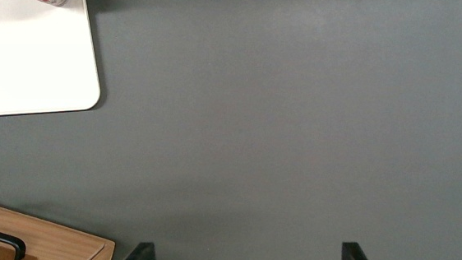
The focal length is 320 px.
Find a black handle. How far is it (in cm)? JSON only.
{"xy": [4, 238], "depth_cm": 49.8}
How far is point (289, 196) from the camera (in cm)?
63.3
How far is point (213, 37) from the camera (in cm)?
57.3
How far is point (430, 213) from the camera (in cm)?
64.7
